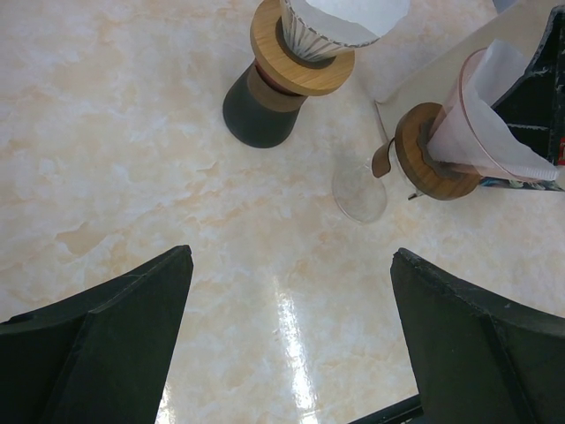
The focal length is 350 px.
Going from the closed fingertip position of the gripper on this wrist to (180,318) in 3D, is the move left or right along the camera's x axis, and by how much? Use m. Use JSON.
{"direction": "left", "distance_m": 0.043}

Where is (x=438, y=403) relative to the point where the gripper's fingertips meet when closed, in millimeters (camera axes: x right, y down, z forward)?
(44, 37, -48)

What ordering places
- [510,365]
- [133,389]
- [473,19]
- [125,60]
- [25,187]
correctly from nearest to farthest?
[510,365] < [133,389] < [25,187] < [125,60] < [473,19]

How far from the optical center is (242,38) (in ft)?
1.50

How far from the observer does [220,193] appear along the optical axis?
391 millimetres

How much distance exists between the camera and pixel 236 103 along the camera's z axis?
1.260ft

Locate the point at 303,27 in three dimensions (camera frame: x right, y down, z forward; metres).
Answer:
(0.012, -0.133, 0.248)

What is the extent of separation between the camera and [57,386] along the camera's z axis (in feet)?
0.22

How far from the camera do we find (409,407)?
0.41m

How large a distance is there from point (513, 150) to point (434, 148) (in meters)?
0.08

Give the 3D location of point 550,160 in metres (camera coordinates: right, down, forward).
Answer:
(0.184, -0.036, 0.238)

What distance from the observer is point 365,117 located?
500mm

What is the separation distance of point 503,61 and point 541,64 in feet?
0.14

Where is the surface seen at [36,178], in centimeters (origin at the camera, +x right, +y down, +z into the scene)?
(-24.1, -3.2, 32.8)

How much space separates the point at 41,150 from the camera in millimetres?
336

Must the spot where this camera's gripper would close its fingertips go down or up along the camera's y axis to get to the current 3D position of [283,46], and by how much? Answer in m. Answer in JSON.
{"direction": "up", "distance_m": 0.161}

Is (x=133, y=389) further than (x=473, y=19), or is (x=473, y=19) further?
(x=473, y=19)

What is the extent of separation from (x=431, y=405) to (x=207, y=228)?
0.30 m

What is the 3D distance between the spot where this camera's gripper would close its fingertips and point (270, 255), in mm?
248

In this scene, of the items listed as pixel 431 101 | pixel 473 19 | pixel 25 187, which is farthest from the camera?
pixel 473 19

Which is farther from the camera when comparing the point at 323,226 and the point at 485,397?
the point at 323,226

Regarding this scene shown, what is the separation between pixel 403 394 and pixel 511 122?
1.065ft

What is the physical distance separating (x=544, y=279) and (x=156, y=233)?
0.59m

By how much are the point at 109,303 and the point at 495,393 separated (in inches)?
3.60

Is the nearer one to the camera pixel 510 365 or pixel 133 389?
pixel 510 365

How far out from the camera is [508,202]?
0.56 m

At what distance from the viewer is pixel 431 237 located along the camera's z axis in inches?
19.15
